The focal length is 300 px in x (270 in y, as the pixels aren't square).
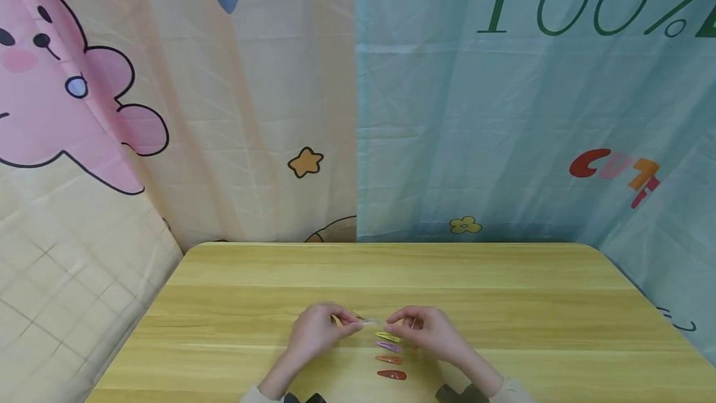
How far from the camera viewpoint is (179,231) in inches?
31.06

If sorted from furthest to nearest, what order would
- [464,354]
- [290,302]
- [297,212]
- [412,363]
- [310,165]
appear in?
1. [297,212]
2. [310,165]
3. [290,302]
4. [412,363]
5. [464,354]

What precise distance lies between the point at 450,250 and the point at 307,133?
1.454 feet

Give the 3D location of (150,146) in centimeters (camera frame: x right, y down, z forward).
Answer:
(-44.4, -13.0, 63.1)

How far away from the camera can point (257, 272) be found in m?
0.666

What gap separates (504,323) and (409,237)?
331mm

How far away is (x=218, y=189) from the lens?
2.281ft

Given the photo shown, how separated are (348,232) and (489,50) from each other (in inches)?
22.06

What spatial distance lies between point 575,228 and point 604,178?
0.182 metres

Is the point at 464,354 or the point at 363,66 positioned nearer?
the point at 464,354

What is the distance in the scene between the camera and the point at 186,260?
70.8 cm

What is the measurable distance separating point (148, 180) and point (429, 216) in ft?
2.307

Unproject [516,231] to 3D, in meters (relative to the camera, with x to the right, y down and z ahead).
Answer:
(0.433, 0.091, 0.847)

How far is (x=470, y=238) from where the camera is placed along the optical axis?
2.836 ft

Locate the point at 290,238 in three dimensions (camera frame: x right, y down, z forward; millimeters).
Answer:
(-181, 110, 811)

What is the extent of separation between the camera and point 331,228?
2.732 ft

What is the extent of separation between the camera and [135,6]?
472 mm

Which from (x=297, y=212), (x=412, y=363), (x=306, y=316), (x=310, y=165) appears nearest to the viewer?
(x=306, y=316)

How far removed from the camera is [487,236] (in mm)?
859

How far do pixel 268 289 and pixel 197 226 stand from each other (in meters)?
0.296

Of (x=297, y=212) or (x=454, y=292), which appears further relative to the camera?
(x=297, y=212)

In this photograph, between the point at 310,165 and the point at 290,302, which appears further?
the point at 310,165

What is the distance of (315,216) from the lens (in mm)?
790
